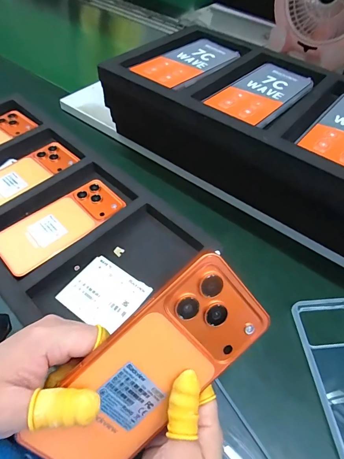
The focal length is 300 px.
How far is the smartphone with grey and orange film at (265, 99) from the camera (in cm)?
37.9
